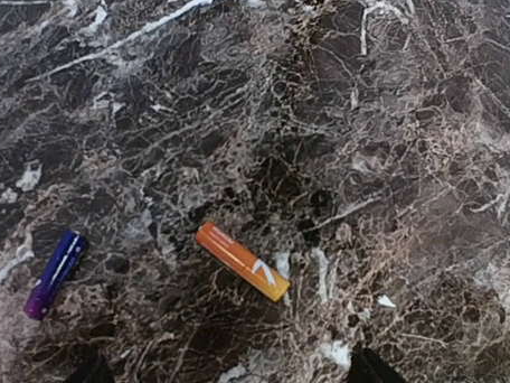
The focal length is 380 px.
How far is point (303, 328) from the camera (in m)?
0.148
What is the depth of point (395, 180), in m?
0.175
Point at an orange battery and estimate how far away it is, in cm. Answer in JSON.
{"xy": [224, 246], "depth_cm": 15.4}
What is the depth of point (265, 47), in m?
0.206
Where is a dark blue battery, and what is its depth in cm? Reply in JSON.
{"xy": [67, 254], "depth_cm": 15.2}
